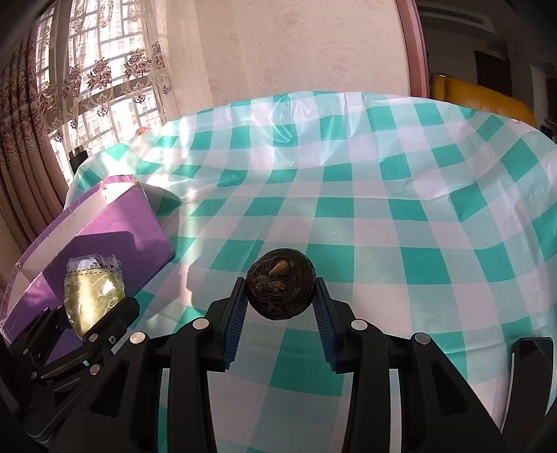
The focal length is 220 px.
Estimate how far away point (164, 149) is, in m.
0.485
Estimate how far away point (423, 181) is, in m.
0.298
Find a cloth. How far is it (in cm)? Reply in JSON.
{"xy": [383, 216], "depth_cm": 27.7}
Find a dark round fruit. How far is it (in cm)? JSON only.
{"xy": [280, 293], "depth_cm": 10.4}
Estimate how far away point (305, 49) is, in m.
0.638
